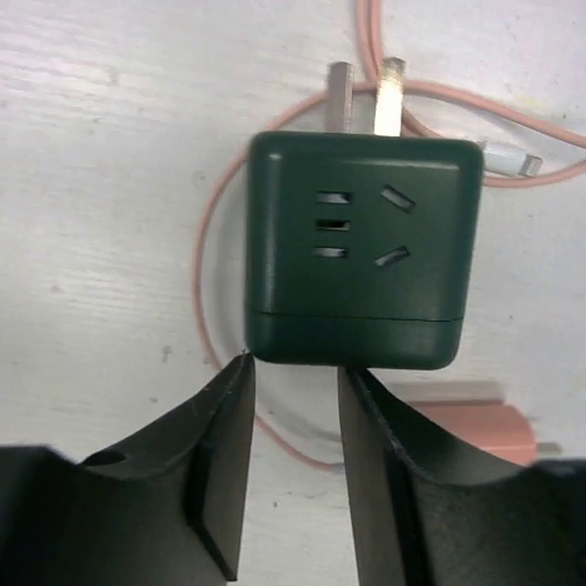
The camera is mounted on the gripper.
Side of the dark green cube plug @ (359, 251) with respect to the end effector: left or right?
right
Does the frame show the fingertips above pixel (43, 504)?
yes
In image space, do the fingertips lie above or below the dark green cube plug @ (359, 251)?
below
